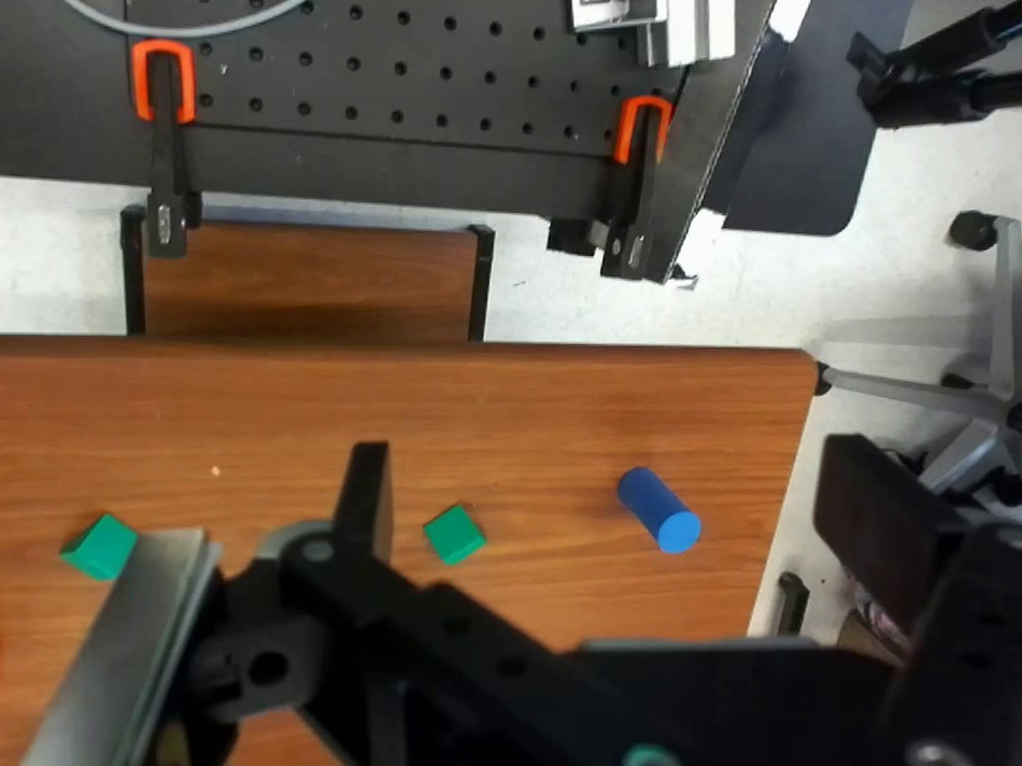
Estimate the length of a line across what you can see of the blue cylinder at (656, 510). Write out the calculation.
True span ≈ 6.7 cm
Edges: (622, 476), (691, 545)
Span in the image = sqrt((691 - 622)^2 + (545 - 476)^2) = 98 px
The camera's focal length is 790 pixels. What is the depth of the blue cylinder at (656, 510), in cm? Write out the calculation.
Distance from the camera = focal length * true span / span in the image = 790 * 6.7 / 98 = 54.0 cm
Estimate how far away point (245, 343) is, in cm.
46.5
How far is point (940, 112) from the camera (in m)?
0.398
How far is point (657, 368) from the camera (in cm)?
52.2
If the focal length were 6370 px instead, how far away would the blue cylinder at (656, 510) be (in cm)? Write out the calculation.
Distance from the camera = focal length * true span / span in the image = 6370 * 6.7 / 98 = 435.5 cm
